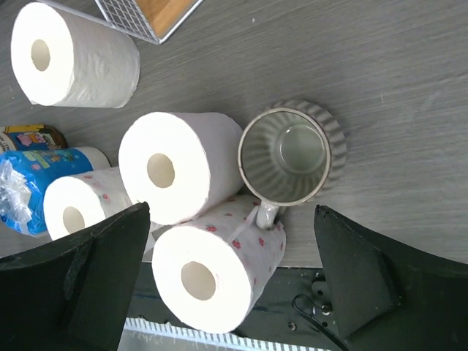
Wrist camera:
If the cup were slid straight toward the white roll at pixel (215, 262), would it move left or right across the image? Left.
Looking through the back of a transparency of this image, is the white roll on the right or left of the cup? Right.
